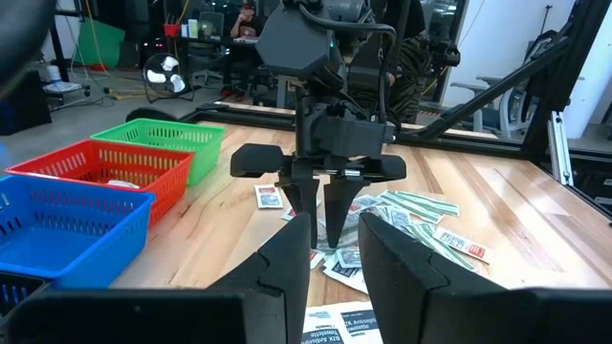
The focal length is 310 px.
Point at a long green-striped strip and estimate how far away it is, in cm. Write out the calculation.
Pixel: (426, 214)
Edge pixels: (380, 195), (440, 220)
Apparent size = √((440 − 380)² + (220 − 195)²) = 65 px
True size ≈ 8.7 cm
Distance from the camera = focal length × true size ÷ apparent size = 310 × 8.7 ÷ 65 = 41.5 cm
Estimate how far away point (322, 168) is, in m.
0.32
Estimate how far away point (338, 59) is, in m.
0.29
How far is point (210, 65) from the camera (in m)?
4.06
